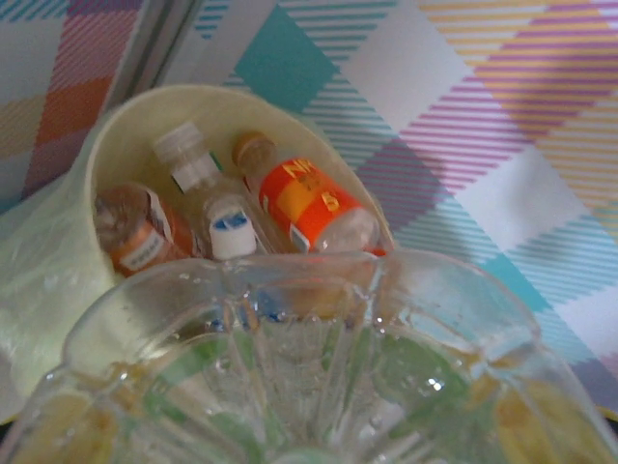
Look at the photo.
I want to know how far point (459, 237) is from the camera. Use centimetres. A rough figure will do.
42 cm.
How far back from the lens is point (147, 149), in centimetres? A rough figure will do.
29 cm.
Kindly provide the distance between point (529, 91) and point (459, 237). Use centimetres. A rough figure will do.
16 cm.
